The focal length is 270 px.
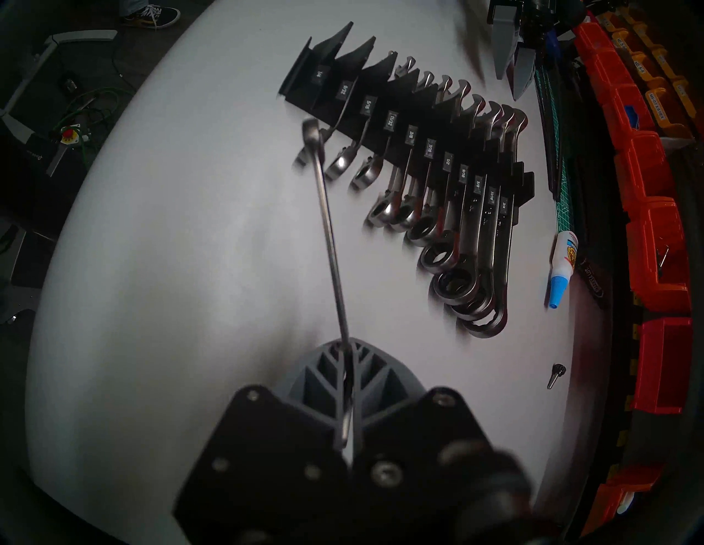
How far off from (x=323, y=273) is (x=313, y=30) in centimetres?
19.4

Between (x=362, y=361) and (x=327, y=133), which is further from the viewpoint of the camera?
(x=327, y=133)

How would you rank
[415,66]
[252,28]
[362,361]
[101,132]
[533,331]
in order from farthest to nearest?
[101,132] > [533,331] > [415,66] > [252,28] > [362,361]

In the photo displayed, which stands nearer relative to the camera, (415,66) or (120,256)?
(120,256)

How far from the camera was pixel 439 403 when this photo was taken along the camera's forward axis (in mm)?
71

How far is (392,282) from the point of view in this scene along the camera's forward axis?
189 millimetres

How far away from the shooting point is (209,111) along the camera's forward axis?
0.14m

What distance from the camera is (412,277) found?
19.8cm

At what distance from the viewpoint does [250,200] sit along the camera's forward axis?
151mm

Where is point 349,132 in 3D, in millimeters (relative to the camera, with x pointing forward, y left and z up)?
(183, -2, 97)

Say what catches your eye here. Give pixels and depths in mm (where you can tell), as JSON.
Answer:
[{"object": "black case", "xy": [327, 56], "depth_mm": 155}, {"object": "slim silver wrench", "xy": [327, 228]}]

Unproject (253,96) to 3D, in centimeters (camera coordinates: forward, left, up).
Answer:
(15.8, 6.0, 11.1)

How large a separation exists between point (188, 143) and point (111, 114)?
3.730 ft

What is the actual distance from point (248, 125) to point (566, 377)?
0.44 meters

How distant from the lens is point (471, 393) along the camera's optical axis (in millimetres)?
214

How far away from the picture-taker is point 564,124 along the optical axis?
39.8 cm

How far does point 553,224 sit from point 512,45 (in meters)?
0.22

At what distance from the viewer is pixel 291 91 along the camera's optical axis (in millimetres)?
162
